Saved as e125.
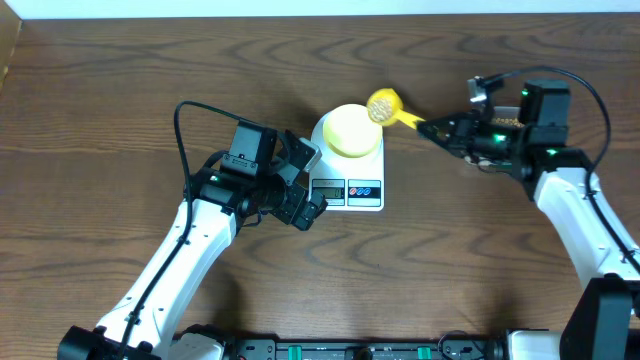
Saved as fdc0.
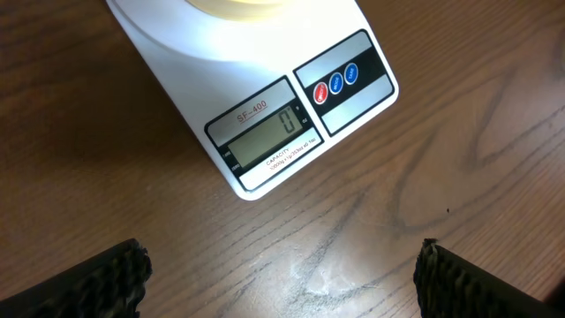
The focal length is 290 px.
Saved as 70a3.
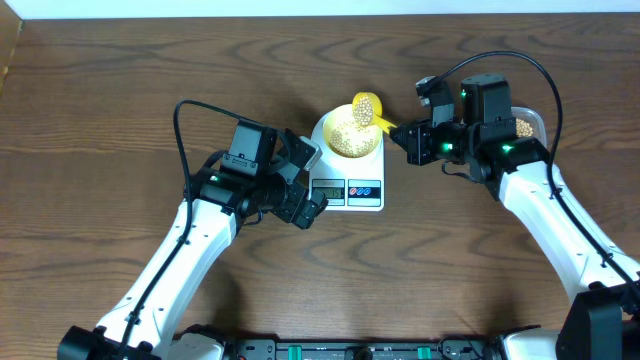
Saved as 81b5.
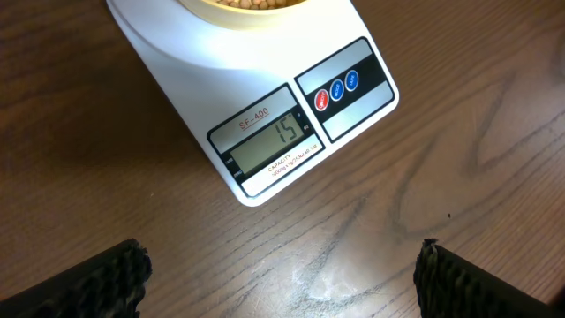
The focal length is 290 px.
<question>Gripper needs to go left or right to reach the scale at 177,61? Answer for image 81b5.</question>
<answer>left</answer>
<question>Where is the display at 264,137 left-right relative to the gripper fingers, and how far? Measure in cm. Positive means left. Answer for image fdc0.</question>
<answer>1.4</answer>
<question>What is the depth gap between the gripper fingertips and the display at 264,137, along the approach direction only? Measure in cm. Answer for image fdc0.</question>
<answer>11.4</answer>
